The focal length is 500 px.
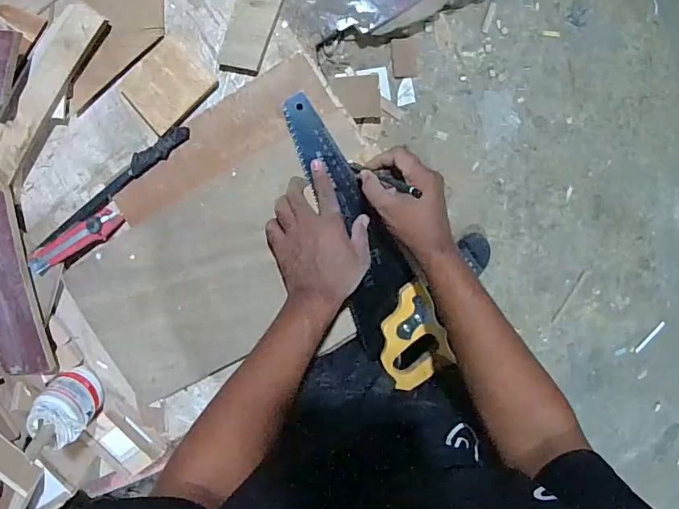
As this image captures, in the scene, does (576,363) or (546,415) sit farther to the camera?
(576,363)

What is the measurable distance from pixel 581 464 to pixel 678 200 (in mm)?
1429

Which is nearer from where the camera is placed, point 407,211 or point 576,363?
point 407,211

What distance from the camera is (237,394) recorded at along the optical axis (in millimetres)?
452

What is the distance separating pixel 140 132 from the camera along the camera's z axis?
1.952 ft

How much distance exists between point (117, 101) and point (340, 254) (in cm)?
35.9

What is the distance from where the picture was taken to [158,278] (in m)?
0.624

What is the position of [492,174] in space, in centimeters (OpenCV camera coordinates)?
(43.2, -22.3, 134.0)

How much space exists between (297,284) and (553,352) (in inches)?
49.39

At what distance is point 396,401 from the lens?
55.2cm

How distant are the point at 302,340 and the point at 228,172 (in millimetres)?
244

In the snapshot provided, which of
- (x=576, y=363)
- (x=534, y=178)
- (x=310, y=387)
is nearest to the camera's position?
(x=310, y=387)

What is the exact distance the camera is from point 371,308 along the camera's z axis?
643mm

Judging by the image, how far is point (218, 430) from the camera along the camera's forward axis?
1.390 feet

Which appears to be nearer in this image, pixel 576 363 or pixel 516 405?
pixel 516 405

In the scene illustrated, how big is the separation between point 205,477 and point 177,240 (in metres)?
0.327

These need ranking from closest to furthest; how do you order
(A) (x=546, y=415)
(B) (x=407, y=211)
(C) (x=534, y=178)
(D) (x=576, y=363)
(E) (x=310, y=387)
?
(A) (x=546, y=415) → (B) (x=407, y=211) → (E) (x=310, y=387) → (C) (x=534, y=178) → (D) (x=576, y=363)

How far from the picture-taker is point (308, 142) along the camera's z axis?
0.588 metres

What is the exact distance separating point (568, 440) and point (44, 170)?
725mm

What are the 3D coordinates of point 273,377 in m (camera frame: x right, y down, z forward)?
(-0.063, 0.117, 0.459)

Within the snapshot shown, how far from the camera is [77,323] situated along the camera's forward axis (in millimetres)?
657

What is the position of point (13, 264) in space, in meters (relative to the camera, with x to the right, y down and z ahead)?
(-0.452, 0.017, 0.581)

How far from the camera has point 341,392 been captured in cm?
57.6
